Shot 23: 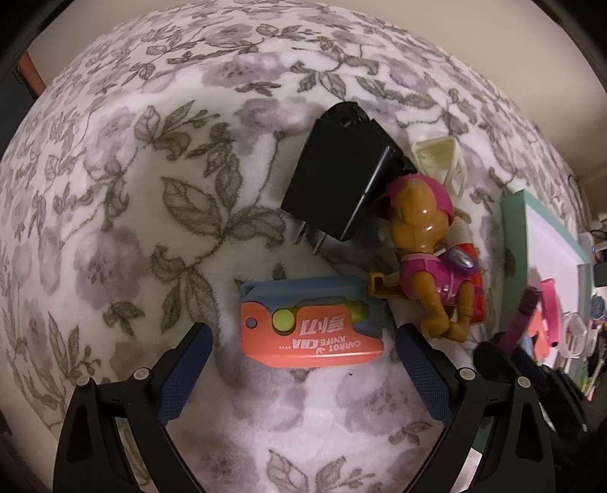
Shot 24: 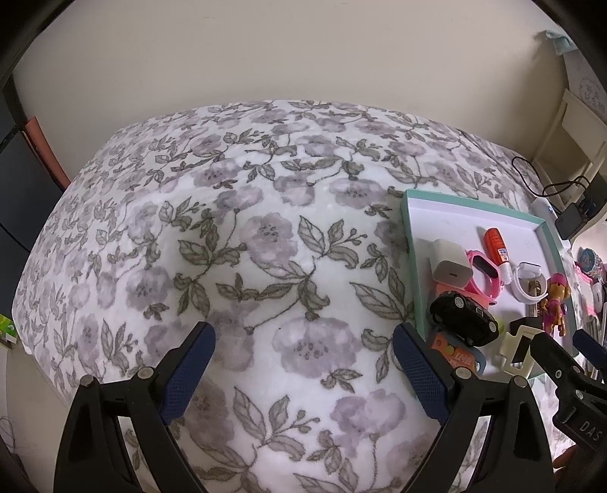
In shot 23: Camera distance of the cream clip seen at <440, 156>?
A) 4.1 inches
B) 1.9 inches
A
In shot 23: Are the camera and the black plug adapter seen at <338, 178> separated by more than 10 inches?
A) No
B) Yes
A
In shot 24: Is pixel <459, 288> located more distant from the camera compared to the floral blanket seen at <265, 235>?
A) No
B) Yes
A
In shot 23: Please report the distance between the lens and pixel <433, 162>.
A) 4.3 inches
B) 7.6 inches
A
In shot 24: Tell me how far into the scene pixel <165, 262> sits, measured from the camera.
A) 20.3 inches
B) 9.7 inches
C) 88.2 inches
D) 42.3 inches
B
